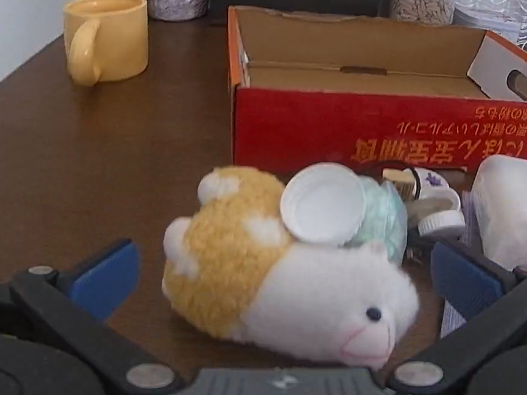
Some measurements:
The estimated depth of the white bottle cap at pixel (x=320, y=205) from the camera is 22 cm.
The estimated width of the white bottle cap at pixel (x=320, y=205) is 4 cm.
Measured point to point, the red cardboard box at pixel (x=467, y=102) and the white bottle cap at pixel (x=320, y=205) are 17 cm apart.
Comparing how far the yellow mug at pixel (x=105, y=30) and the red cardboard box at pixel (x=467, y=102) are from the camera, the farther is the yellow mug.
